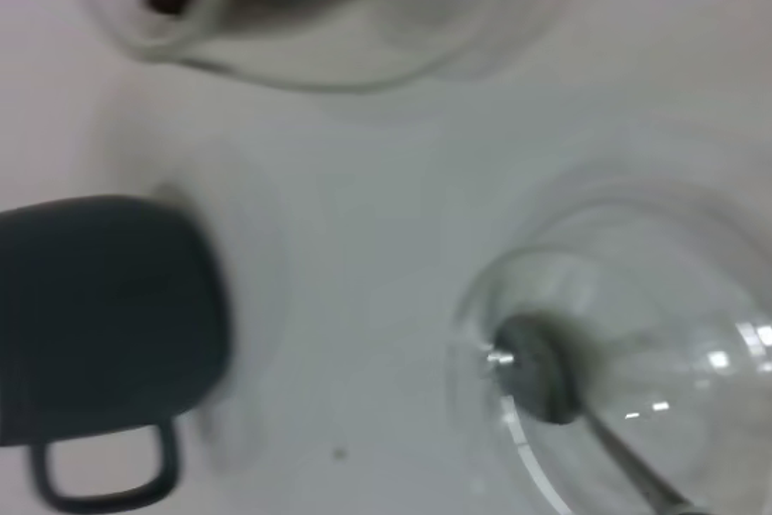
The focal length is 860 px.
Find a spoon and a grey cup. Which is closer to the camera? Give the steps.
Spoon: at (538, 368), depth ≈ 21.0 cm
Grey cup: at (109, 320), depth ≈ 30.4 cm
Depths: 21.0 < 30.4
Closer: spoon
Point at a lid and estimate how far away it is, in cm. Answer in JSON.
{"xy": [757, 278], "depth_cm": 16.6}
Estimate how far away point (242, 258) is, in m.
0.321
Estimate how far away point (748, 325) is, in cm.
16.9
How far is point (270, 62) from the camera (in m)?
0.277
